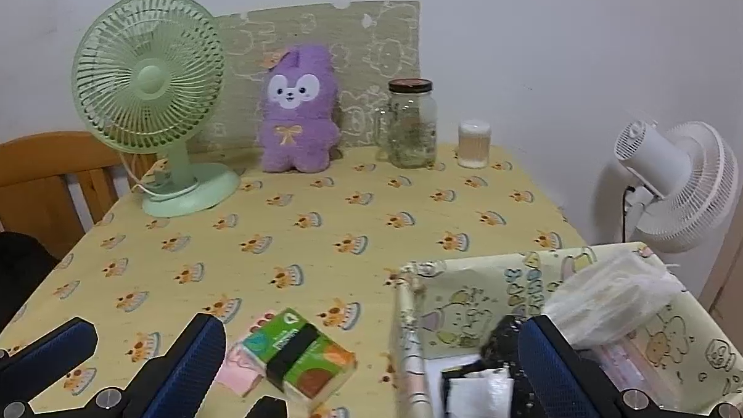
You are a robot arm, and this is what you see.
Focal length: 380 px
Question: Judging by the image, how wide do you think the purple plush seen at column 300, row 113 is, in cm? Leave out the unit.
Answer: 12.3

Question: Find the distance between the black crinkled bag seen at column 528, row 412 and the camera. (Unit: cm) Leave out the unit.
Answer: 17.7

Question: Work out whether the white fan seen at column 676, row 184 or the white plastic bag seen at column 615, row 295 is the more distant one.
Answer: white fan

